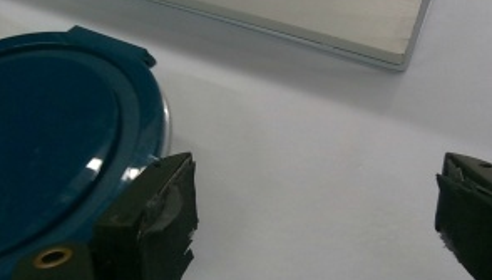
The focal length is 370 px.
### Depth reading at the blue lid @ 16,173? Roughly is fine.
Approximately 16 cm

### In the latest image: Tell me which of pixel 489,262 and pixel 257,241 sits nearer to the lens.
Pixel 489,262

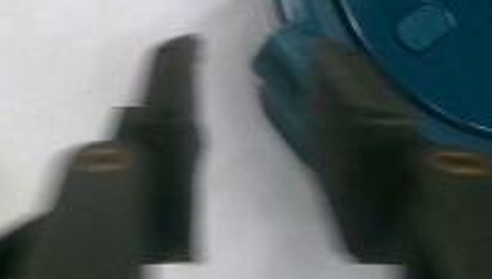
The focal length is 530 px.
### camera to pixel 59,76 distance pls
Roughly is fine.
Approximately 20 cm

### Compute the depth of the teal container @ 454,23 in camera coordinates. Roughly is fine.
Approximately 17 cm

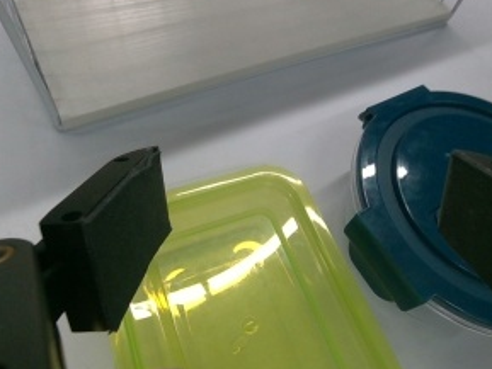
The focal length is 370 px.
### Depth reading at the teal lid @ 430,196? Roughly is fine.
Approximately 18 cm

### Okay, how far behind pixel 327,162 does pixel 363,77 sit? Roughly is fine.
Approximately 5 cm

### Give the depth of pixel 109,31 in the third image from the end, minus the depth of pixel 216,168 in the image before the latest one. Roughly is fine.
12 cm

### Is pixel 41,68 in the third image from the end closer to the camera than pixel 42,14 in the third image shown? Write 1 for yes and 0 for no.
1

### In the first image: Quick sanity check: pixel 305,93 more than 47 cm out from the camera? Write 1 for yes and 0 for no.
0

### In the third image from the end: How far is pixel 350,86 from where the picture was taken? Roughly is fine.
Approximately 26 cm

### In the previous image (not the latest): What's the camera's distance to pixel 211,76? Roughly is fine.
Approximately 22 cm

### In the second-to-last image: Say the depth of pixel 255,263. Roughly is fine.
Approximately 20 cm

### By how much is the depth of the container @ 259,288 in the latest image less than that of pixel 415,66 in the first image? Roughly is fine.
8 cm

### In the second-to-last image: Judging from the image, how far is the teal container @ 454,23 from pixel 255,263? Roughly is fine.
Approximately 11 cm

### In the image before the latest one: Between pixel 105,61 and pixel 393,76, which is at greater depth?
Pixel 105,61

